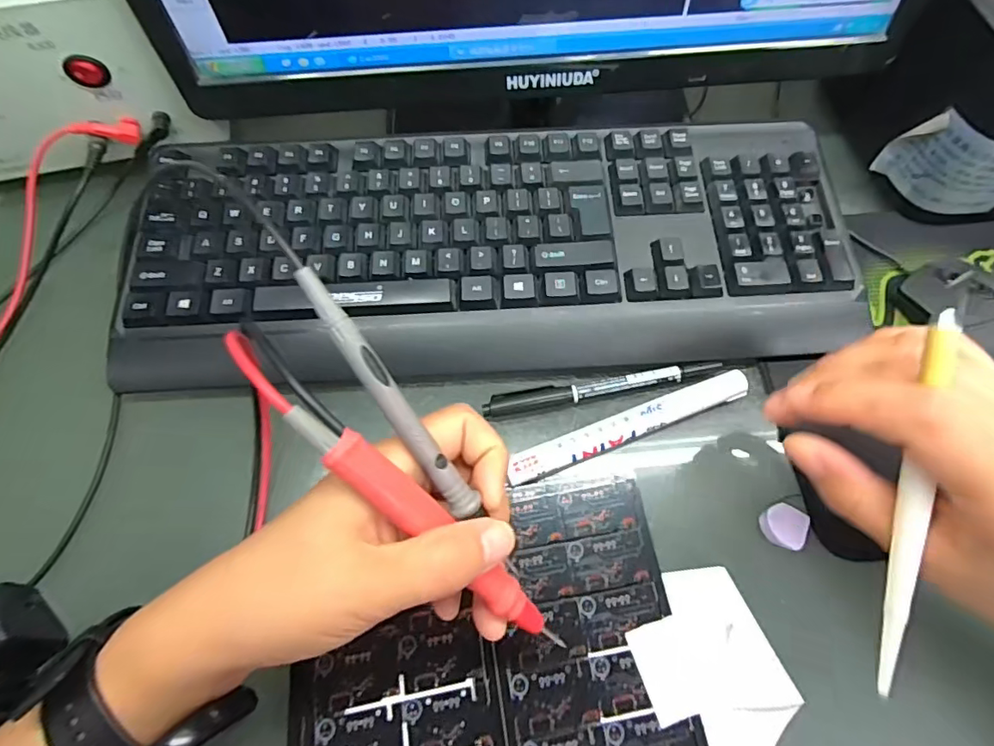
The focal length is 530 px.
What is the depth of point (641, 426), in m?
0.282
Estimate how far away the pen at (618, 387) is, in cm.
30.4
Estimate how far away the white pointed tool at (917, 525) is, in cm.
18.6
